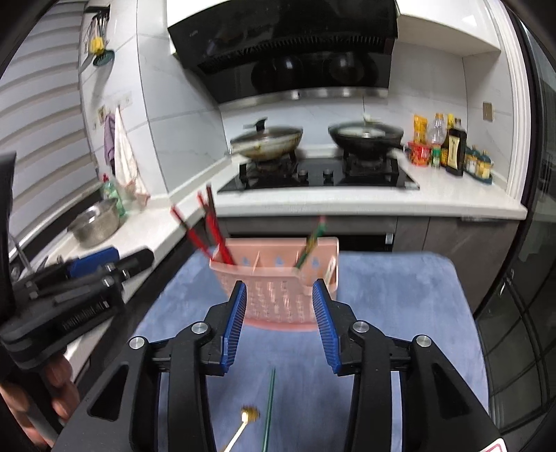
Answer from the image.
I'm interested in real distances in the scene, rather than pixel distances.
The vector from pixel [266, 223] to pixel [134, 254] has a length of 60.2 centimeters.
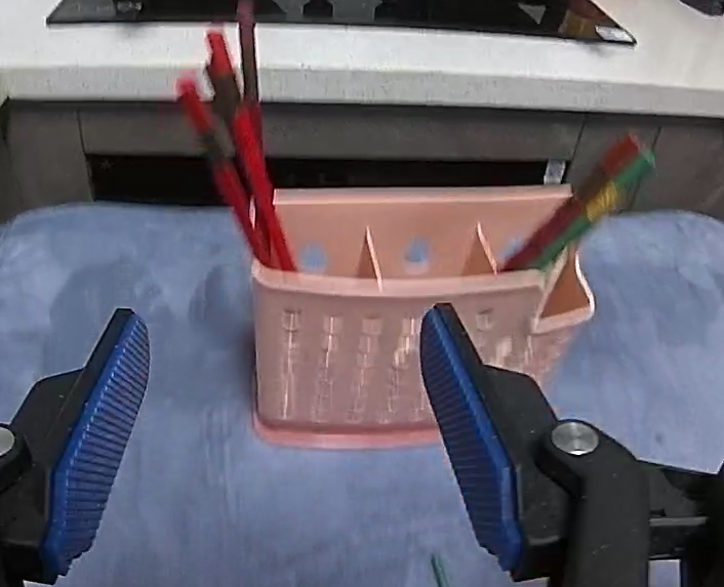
The vector from pixel [565, 232] to pixel [268, 60] has a length of 43.5 centimeters.
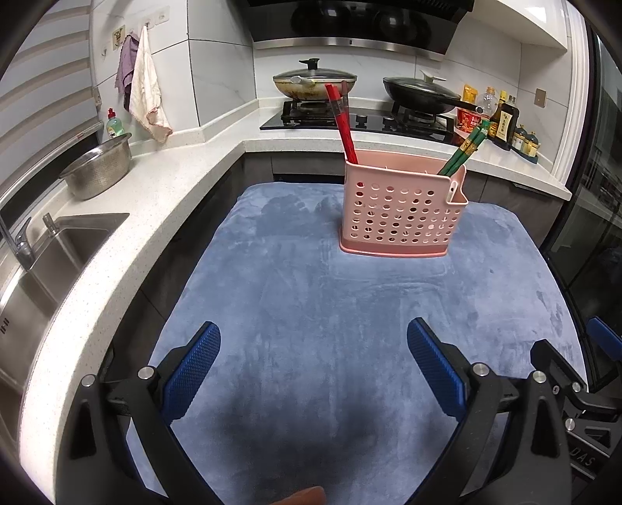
The vector from pixel [344, 165] to pixel [386, 176] has a length of 43.9 centimeters.
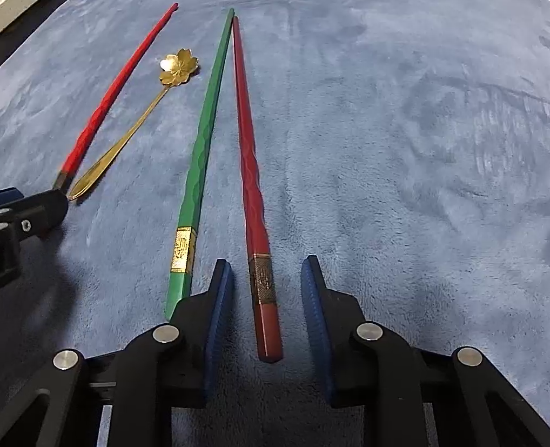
The vector from pixel [285, 263] to pixel [65, 167] has a length of 13.8 centimeters.
